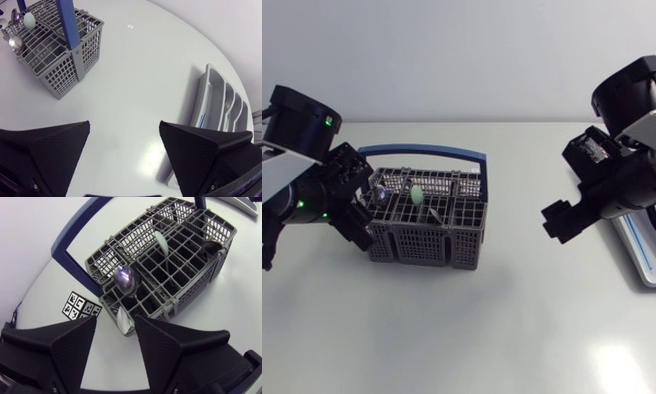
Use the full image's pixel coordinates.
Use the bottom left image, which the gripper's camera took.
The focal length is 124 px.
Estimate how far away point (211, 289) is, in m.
0.193
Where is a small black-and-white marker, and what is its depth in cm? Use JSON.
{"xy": [81, 305], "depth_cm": 25.5}
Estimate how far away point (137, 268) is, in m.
0.156
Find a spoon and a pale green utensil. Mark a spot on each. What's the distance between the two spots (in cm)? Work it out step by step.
Spoon: at (123, 322), depth ≈ 13.2 cm
Pale green utensil: at (161, 240), depth ≈ 12.7 cm
Offset across the image ≈ 10.0 cm
Depth offset = 13.2 - 12.7 = 0.5 cm
Straight-line distance = √(offset across the image² + depth offset²) = √(10.0² + 0.5²) = 10.0 cm
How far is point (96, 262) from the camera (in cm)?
19.5
